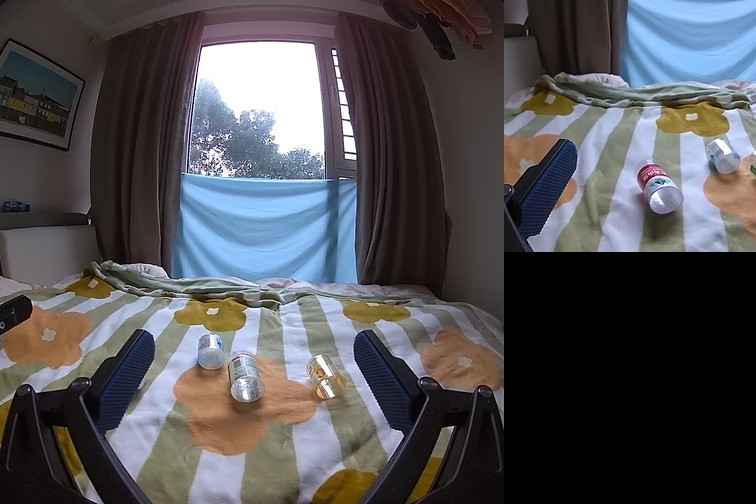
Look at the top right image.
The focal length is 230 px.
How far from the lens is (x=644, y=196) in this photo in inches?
18.15

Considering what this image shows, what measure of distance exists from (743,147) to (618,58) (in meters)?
0.868

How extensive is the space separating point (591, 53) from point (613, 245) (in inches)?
38.93

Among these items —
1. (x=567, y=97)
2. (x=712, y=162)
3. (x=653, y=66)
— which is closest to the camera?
(x=712, y=162)

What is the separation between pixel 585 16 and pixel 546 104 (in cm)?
52.0

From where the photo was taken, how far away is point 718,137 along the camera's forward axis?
647 mm

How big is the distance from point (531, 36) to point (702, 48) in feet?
3.249

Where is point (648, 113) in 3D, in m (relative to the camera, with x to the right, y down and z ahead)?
(0.065, -0.045, 0.817)

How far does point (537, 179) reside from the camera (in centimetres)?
9.2

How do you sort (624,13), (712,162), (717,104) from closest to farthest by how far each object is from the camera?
(712,162)
(717,104)
(624,13)

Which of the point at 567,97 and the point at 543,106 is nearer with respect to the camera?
the point at 543,106

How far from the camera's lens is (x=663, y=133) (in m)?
0.698

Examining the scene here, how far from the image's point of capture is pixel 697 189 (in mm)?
466

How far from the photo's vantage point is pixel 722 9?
1126 millimetres

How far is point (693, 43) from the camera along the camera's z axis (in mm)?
1230

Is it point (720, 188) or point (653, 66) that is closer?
point (720, 188)

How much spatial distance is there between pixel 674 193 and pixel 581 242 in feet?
0.605

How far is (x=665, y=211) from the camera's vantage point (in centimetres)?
40.4

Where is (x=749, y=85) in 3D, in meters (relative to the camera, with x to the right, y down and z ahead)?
(0.559, -0.177, 0.977)

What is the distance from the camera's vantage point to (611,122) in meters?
0.765

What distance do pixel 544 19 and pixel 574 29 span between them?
0.197 meters

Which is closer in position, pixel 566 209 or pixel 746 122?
pixel 566 209

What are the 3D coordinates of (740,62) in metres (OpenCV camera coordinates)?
(0.652, -0.363, 1.223)
